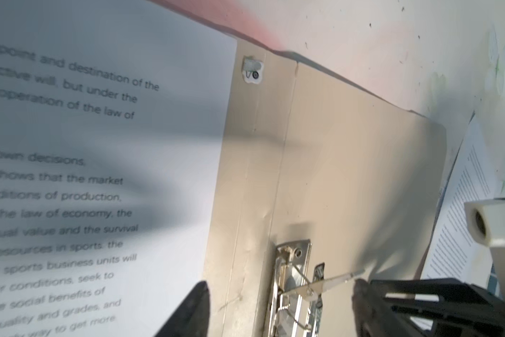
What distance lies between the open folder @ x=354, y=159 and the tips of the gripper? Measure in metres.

0.120 metres.

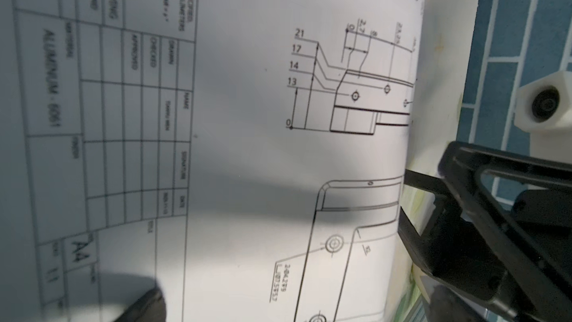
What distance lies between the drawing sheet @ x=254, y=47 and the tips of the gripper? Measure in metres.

0.082 metres.

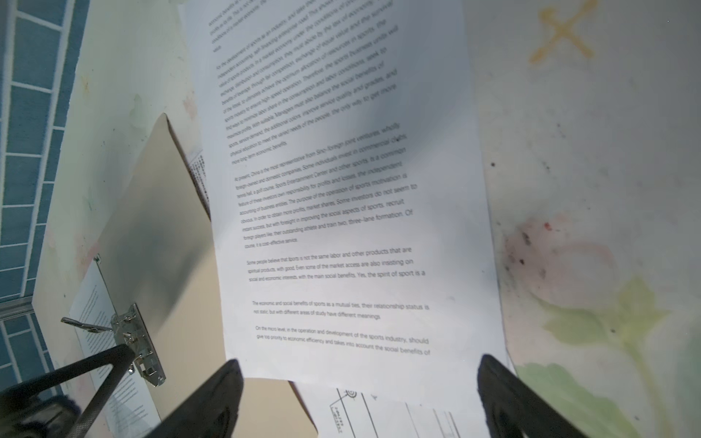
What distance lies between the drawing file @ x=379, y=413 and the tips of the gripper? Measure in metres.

0.093 metres.

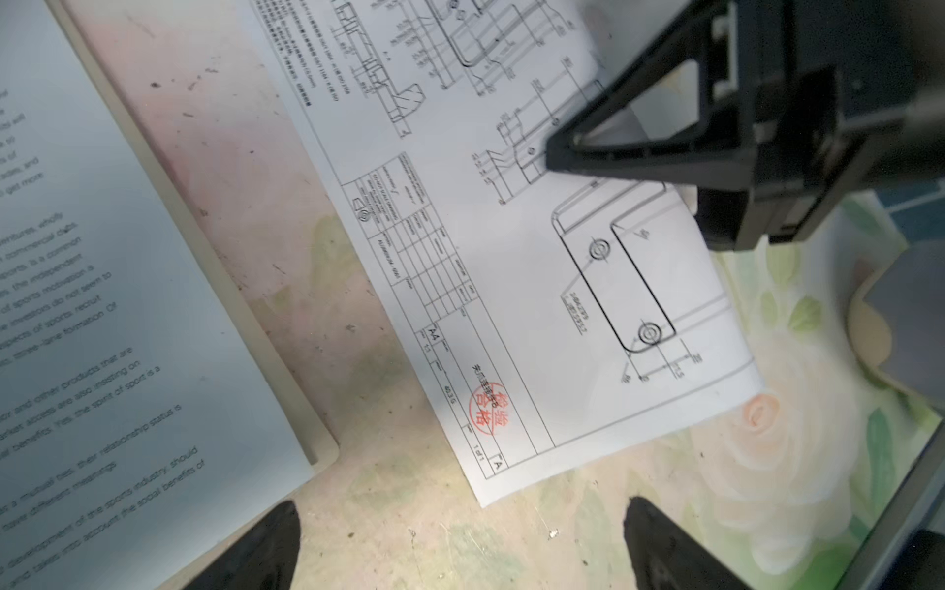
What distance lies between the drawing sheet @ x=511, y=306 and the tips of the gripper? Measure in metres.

0.101 metres.

